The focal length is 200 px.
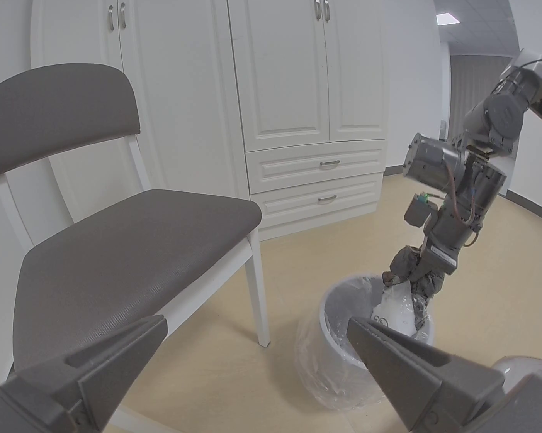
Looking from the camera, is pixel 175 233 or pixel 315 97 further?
pixel 315 97

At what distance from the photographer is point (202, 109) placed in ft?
2.15

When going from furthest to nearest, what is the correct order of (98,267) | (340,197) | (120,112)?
1. (340,197)
2. (120,112)
3. (98,267)

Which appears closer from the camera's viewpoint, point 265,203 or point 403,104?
point 265,203

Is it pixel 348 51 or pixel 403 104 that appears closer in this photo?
pixel 348 51

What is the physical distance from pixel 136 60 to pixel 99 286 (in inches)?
29.82

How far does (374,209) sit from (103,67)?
55.33 inches

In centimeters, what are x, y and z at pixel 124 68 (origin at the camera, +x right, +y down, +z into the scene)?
(-49.9, -52.7, 48.8)

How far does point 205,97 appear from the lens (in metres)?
0.64

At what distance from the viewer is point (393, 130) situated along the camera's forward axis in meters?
1.64

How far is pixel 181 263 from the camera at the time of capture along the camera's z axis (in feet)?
0.67

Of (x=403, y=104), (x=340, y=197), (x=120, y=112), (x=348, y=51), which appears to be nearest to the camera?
(x=120, y=112)

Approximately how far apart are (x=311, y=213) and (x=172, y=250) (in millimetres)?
870

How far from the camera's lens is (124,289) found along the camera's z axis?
0.542 feet

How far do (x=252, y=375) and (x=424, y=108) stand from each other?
8.514 feet

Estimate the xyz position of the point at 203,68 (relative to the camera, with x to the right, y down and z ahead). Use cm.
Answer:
(-23.3, -53.2, 59.3)

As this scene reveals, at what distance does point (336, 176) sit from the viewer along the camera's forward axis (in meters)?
0.97

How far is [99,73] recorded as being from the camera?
12.22 inches

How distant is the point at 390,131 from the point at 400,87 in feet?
1.42

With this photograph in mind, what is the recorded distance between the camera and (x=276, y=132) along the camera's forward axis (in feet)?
2.58

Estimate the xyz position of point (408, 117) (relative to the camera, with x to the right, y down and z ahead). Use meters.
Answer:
(1.364, -0.971, 1.637)

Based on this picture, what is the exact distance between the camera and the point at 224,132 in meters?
0.72

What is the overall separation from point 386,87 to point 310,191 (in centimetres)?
69.4
